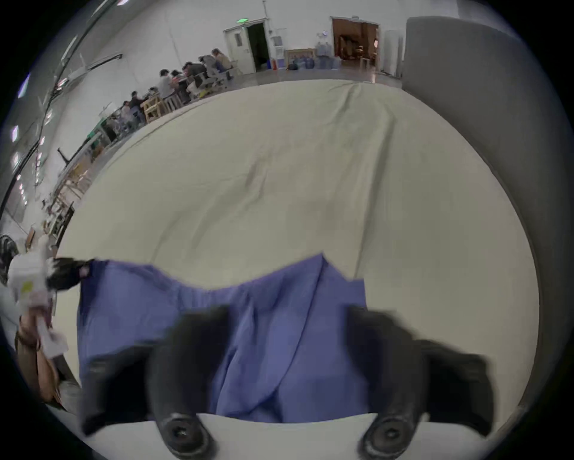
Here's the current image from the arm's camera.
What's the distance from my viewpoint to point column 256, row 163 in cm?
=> 29 cm
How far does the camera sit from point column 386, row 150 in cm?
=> 27 cm
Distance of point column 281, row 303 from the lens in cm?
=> 16 cm
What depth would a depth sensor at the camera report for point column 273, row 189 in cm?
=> 25 cm
